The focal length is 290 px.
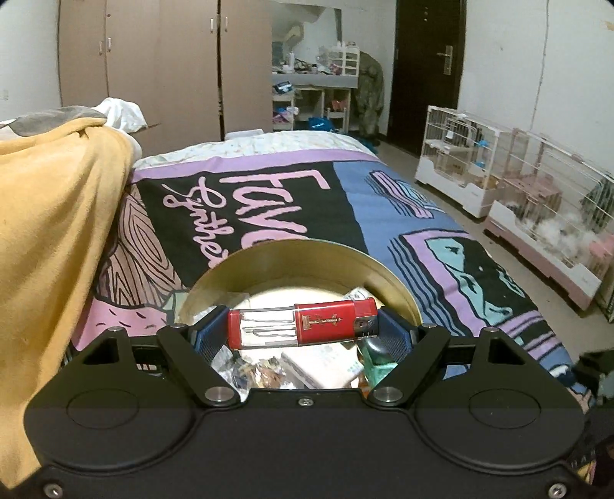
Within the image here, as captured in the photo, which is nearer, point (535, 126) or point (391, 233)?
point (391, 233)

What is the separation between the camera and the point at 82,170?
378 millimetres

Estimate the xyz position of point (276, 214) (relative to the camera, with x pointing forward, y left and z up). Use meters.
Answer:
(0.581, 0.059, 0.054)

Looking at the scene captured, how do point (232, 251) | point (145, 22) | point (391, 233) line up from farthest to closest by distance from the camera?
point (145, 22) → point (391, 233) → point (232, 251)

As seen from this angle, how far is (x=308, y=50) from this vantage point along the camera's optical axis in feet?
7.988

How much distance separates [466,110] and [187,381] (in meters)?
2.570

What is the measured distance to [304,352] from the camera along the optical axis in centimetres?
28.4

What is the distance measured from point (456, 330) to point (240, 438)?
40.5 centimetres

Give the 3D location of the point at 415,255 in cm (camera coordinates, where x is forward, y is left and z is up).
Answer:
(48.8, -19.5, -2.6)

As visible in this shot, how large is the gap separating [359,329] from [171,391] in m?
0.099

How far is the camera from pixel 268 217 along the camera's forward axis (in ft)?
1.866

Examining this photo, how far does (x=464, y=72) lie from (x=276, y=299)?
2.440 meters

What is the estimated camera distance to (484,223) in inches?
63.00

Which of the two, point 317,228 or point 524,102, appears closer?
point 317,228

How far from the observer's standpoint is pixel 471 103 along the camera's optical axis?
1.857 metres

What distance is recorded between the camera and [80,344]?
30.3 cm

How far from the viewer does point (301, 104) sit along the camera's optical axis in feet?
8.142

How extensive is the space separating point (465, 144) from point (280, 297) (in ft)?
5.814

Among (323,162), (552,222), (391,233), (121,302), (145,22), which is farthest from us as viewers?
(145,22)

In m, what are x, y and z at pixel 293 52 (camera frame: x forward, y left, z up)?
(2.391, 0.124, 1.864)

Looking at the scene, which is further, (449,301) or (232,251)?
(232,251)

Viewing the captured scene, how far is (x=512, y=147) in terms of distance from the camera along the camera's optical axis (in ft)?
4.258

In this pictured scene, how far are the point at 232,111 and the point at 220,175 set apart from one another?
4.914 feet
